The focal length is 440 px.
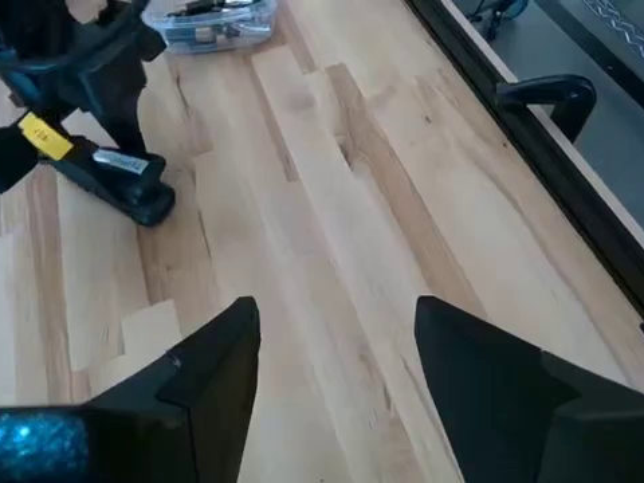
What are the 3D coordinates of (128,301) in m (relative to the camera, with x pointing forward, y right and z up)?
(0.346, -0.157, -0.048)

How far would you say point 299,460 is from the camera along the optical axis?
285 mm

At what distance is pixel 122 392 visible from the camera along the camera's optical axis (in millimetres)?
59

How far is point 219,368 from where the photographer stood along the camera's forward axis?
0.222ft

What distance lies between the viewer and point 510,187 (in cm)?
36.9

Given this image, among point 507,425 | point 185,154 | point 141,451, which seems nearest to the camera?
point 141,451

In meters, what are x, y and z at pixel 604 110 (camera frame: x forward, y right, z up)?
(1.344, 0.846, 0.393)

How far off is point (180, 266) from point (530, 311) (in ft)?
0.890

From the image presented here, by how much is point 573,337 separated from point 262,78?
36.1cm

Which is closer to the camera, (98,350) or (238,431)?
(238,431)

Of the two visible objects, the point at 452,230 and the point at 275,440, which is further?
the point at 452,230

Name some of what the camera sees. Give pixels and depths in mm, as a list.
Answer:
- remote (129,188): 351 mm

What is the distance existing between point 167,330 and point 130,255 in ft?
0.258

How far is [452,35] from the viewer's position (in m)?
0.439

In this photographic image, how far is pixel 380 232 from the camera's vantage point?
1.177 feet

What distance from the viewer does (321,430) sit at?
294 mm

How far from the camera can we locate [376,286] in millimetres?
337

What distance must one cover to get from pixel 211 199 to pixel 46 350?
180mm
